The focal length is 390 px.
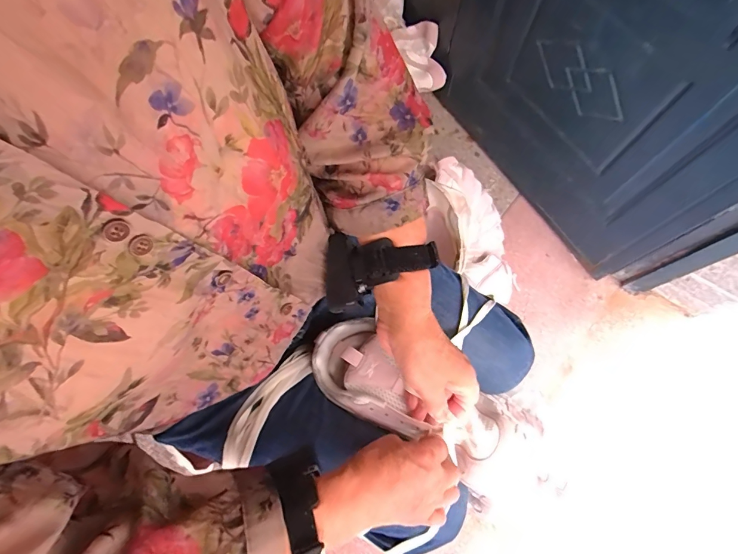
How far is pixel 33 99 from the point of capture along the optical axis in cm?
13.8

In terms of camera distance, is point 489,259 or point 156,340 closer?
point 156,340

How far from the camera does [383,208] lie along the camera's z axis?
0.301 metres

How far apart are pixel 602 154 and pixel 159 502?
0.834 metres

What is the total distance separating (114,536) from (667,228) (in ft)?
2.861

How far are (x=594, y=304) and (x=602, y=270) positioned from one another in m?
0.083

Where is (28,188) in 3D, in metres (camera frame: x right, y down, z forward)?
(-0.128, -0.033, 0.146)

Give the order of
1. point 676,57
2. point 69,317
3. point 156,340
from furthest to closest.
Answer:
point 676,57, point 156,340, point 69,317

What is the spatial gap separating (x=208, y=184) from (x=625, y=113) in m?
0.713

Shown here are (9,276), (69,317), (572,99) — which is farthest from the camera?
(572,99)

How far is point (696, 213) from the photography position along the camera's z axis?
649 mm

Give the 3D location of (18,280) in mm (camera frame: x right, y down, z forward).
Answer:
(-143, 1, 159)

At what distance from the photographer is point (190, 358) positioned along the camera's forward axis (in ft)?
0.896

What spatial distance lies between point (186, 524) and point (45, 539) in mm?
72

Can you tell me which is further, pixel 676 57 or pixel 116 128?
pixel 676 57

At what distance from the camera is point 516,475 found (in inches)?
30.35

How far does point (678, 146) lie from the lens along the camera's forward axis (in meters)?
0.610

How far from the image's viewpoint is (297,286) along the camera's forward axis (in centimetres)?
33.9

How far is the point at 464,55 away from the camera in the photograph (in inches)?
35.33

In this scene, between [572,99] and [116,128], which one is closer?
[116,128]

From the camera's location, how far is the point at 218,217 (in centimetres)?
22.4

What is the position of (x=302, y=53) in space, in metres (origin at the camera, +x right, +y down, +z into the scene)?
(-0.041, -0.137, 0.239)

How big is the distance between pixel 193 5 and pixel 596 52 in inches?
27.25
